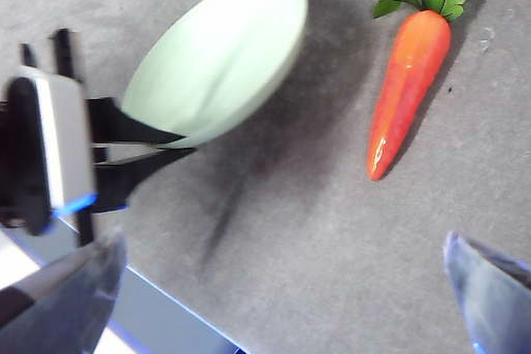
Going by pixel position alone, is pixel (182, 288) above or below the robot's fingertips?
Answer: below
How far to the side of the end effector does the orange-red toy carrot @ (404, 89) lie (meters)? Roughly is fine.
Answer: right 0.09 meters
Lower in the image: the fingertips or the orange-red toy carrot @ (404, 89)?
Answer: the fingertips
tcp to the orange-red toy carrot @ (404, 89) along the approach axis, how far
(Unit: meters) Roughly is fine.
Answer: around 0.24 meters
